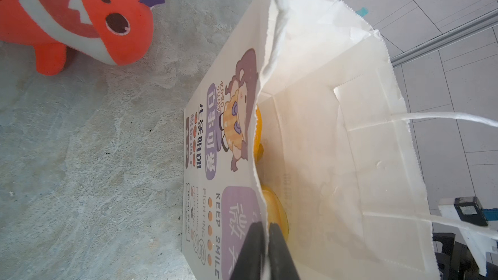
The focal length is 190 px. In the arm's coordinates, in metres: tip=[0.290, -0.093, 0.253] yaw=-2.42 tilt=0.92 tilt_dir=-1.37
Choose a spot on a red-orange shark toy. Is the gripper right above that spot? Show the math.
Red-orange shark toy: pixel (72, 0)
Where the gripper would land: (233, 216)
Error right in the image ≈ -0.139 m
Error up in the image ≈ 0.192 m
Image right, in the arm's axes = (cos(yaw), sin(yaw)) = (cos(-2.42), sin(-2.42)) = (-0.751, -0.661)
Image up, in the arm's axes = (-sin(yaw), cos(yaw)) = (0.661, -0.751)
Move = error right × image right + error up × image up = -0.139 × (-0.751, -0.661) + 0.192 × (0.661, -0.751) = (0.231, -0.052) m
Target = tip + move = (0.290, -0.093) + (0.231, -0.052) = (0.521, -0.145) m
Length of the move = √(0.231² + (-0.052)²) = 0.237 m
Lined up (within 0.02 m)? 0.237 ≥ 0.02, so no
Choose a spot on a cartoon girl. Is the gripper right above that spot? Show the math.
Cartoon girl: pixel (236, 114)
Where the gripper would land: (233, 216)
Error right in the image ≈ -0.007 m
Error up in the image ≈ 0.059 m
Image right, in the arm's axes = (cos(yaw), sin(yaw)) = (cos(-2.42), sin(-2.42)) = (-0.751, -0.661)
Image up, in the arm's axes = (-sin(yaw), cos(yaw)) = (0.661, -0.751)
Move = error right × image right + error up × image up = -0.007 × (-0.751, -0.661) + 0.059 × (0.661, -0.751) = (0.044, -0.040) m
Target = tip + move = (0.290, -0.093) + (0.044, -0.040) = (0.334, -0.133) m
Length of the move = √(0.044² + (-0.040)²) = 0.059 m
Lined up (within 0.02 m)? 0.059 ≥ 0.02, so no
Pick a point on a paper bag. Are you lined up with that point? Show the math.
Paper bag: pixel (338, 165)
Where the gripper would land: (233, 216)
Error right in the image ≈ 0.144 m
Error up in the image ≈ 0.035 m
Image right, in the arm's axes = (cos(yaw), sin(yaw)) = (cos(-2.42), sin(-2.42)) = (-0.751, -0.661)
Image up, in the arm's axes = (-sin(yaw), cos(yaw)) = (0.661, -0.751)
Move = error right × image right + error up × image up = 0.144 × (-0.751, -0.661) + 0.035 × (0.661, -0.751) = (-0.085, -0.121) m
Target = tip + move = (0.290, -0.093) + (-0.085, -0.121) = (0.205, -0.214) m
Length of the move = √((-0.085)² + (-0.121)²) = 0.148 m
Lined up (within 0.02 m)? 0.148 ≥ 0.02, so no
